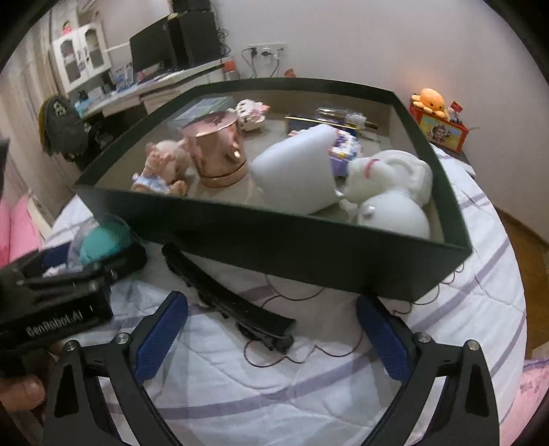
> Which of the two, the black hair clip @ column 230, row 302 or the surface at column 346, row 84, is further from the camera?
My answer is the surface at column 346, row 84.
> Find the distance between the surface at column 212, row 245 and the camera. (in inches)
4.5 in, roughly.
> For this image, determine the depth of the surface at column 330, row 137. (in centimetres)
It's 11.0 cm away.
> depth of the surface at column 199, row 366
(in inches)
The camera is 3.7 in from the surface at column 199, row 366.
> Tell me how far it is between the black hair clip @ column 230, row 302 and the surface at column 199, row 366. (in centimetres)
Approximately 4.2 cm.
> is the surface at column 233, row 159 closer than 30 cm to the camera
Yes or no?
yes
